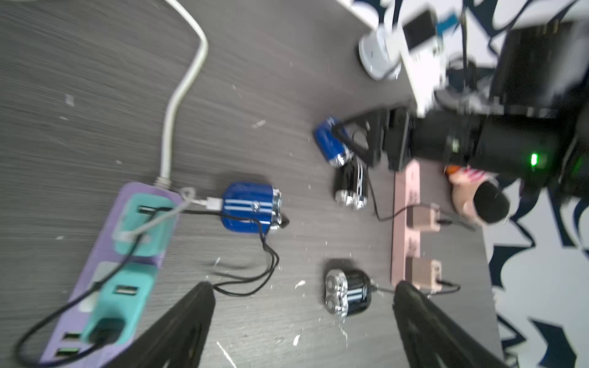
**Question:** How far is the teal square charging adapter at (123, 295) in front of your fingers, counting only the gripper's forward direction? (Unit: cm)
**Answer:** About 3.9 centimetres.

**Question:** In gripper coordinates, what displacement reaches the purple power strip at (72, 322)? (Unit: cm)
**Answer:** It's 16.6 centimetres to the left, 6.8 centimetres down and 2.7 centimetres forward in the gripper's frame.

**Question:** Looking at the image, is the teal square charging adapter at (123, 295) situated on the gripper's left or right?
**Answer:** Left, that's it.

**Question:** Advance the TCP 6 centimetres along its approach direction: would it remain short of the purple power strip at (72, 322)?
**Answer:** no

